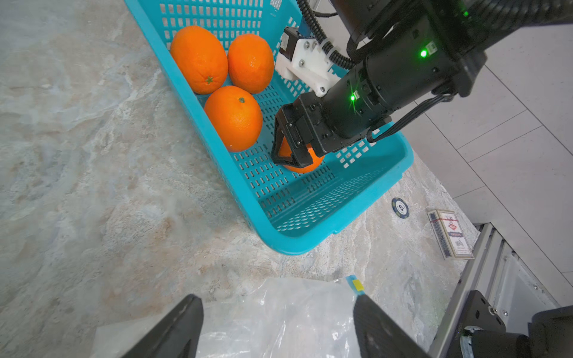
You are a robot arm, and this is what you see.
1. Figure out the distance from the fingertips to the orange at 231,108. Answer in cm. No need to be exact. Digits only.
21
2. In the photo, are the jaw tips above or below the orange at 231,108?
below
